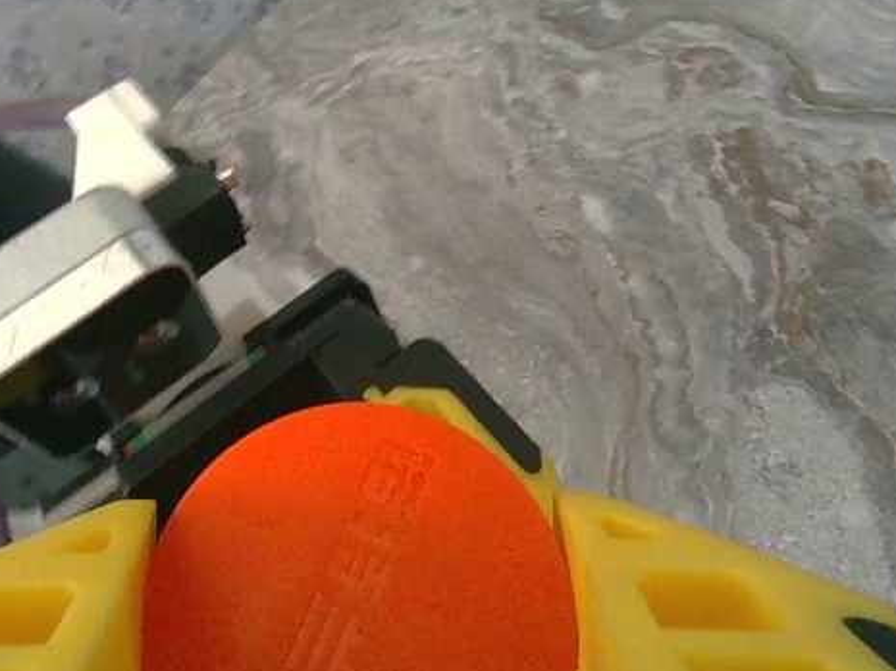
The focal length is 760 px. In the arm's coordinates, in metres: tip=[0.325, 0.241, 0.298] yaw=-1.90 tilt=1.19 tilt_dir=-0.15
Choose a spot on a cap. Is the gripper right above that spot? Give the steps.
Cap: pixel (359, 563)
Spot straight below the gripper: (350, 538)
Error right in the image ≈ 0.006 m
Error up in the image ≈ -0.008 m
Image right, in the arm's axes = (cos(yaw), sin(yaw)) = (cos(-1.90), sin(-1.90)) = (-0.323, -0.946)
Image up, in the arm's axes = (-sin(yaw), cos(yaw)) = (0.946, -0.323)
Move = error right · image right + error up · image up = 0.006 · (-0.323, -0.946) + (-0.008) · (0.946, -0.323) = (-0.010, -0.003) m
Goal = tip + move = (0.325, 0.241) + (-0.010, -0.003) = (0.315, 0.238) m
Distance to move = √((-0.010)² + (-0.003)²) = 0.010 m
Lined up (within 0.02 m)? 0.010 < 0.02, so yes
